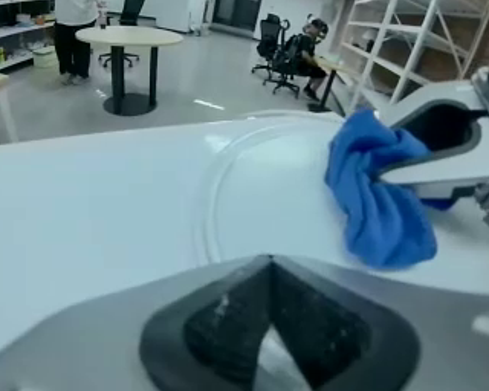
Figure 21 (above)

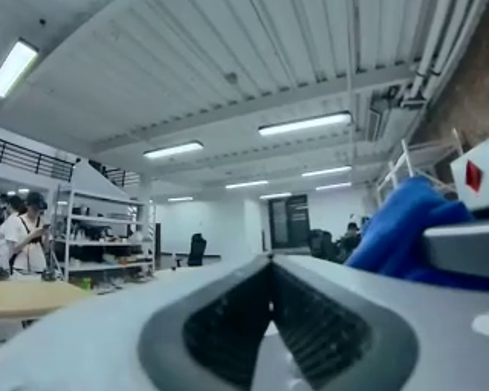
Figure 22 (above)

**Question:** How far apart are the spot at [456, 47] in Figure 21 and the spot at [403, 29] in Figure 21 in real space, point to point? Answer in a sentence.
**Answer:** It's about 0.57m.

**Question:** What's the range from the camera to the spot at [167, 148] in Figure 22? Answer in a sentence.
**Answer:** The depth is 3.51m.

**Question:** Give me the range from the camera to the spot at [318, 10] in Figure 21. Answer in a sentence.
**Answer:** I'd estimate 4.21m.

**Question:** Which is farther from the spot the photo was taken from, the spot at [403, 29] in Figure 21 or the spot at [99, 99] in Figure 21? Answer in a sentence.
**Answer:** The spot at [99, 99] in Figure 21 lies farther out.

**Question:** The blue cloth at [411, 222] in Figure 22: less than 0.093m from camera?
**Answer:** No

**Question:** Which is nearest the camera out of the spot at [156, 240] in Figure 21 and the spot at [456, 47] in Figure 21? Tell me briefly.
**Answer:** The spot at [156, 240] in Figure 21, I think.

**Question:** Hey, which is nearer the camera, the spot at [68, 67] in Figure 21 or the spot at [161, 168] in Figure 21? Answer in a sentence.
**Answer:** The spot at [161, 168] in Figure 21 sits closer.

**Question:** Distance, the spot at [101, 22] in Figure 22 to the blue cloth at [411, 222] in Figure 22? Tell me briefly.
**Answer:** Straight line: 1.99m.

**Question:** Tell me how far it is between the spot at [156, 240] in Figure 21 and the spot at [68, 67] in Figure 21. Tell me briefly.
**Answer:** Best guess: 3.40m.

